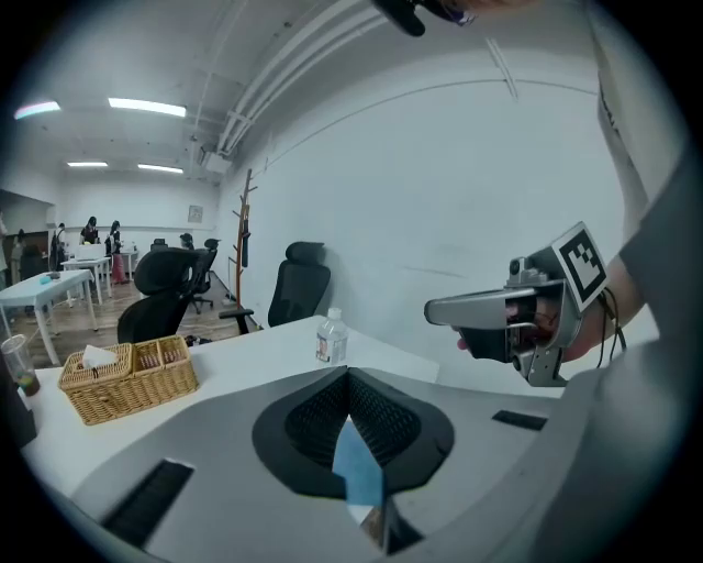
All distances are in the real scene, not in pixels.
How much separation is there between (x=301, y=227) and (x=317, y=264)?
0.46 metres

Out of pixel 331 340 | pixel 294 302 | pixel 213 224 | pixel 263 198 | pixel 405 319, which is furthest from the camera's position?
pixel 213 224

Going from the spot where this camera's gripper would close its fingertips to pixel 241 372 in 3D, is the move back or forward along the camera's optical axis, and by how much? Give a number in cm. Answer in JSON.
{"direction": "forward", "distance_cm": 23.7}

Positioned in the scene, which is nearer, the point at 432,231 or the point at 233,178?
the point at 432,231

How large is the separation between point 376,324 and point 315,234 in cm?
74.9

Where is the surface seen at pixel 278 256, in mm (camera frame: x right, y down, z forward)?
(-708, -236, 1522)

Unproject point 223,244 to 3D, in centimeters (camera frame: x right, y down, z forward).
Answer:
(-305.9, -87.2, 334.0)

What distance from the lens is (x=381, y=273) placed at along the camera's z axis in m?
0.84

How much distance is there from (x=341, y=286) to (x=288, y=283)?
401 millimetres

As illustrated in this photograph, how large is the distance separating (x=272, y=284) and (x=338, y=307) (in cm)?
93.8

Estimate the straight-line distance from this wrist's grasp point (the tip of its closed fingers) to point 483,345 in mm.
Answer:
143

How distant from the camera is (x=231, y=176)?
312.7cm

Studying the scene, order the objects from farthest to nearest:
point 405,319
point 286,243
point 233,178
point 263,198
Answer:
point 233,178 > point 263,198 > point 286,243 > point 405,319

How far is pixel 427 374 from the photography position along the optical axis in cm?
44.4

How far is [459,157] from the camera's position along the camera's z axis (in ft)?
1.81

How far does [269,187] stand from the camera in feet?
5.47

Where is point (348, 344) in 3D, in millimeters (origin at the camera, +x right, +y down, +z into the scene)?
(-9, 235, 585)

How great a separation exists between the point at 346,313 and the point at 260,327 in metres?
1.44

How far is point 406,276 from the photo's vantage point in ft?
2.48

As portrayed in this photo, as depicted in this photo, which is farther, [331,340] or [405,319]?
[405,319]

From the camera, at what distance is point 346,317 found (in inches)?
39.38

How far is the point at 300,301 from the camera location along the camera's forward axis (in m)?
1.02

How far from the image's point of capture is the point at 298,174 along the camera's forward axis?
1.30m

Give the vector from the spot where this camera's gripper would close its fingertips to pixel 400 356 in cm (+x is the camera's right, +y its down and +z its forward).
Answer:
(16.4, 21.3, 42.7)

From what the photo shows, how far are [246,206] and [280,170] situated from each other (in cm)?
70.0

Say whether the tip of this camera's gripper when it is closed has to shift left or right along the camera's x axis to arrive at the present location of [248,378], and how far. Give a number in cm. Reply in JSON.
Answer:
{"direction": "left", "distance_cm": 26.1}

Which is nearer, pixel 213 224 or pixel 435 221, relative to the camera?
pixel 435 221
